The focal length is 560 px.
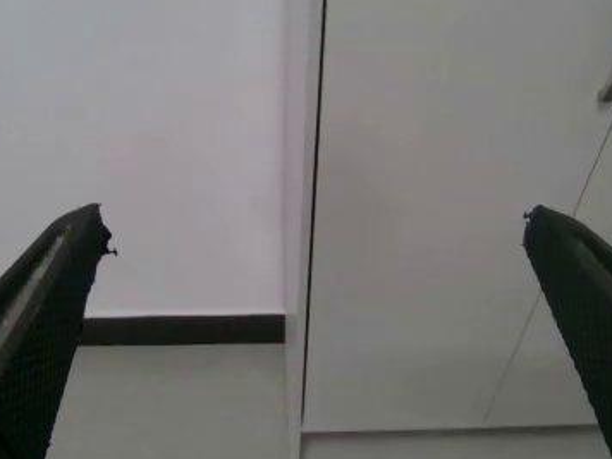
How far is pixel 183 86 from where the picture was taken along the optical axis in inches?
24.35

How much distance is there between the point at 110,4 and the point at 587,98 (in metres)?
0.448

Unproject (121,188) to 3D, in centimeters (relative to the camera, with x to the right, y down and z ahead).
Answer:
(-23.4, -5.2, 69.0)

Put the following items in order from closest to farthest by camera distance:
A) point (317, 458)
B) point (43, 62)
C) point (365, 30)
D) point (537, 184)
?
1. point (365, 30)
2. point (537, 184)
3. point (43, 62)
4. point (317, 458)

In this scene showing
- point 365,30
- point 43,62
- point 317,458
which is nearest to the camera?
point 365,30

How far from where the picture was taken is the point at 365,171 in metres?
0.418

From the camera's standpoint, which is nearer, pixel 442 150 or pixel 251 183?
pixel 442 150

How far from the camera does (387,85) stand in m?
0.377

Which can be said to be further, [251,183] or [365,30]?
[251,183]

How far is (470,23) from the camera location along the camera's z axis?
35.9 centimetres

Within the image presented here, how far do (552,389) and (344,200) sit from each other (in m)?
0.374

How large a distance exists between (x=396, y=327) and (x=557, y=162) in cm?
20.6

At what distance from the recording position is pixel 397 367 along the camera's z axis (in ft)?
1.897

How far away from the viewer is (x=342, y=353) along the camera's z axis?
553mm

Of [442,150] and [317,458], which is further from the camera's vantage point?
[317,458]

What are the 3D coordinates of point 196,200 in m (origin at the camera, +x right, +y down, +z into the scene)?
(-0.142, -0.037, 0.710)

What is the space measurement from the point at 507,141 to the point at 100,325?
0.639m

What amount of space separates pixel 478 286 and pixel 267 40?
0.331 metres

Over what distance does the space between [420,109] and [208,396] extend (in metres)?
0.566

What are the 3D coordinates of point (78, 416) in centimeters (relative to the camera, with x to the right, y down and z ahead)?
(-32.3, 26.5, 76.0)

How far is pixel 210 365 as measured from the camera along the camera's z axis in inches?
32.85

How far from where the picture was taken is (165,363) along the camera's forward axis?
32.70 inches

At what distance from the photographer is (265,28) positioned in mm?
589
